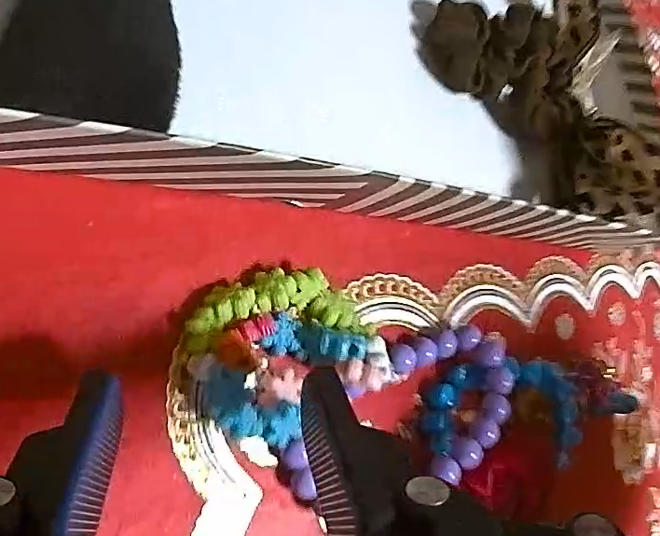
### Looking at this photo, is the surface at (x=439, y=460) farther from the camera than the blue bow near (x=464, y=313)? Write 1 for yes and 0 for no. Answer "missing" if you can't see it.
missing

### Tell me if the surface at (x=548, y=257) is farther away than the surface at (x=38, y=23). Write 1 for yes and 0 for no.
1

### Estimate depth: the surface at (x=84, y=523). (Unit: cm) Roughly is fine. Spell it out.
Eight centimetres.

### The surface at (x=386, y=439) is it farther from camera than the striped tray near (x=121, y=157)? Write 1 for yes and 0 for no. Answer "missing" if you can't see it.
0

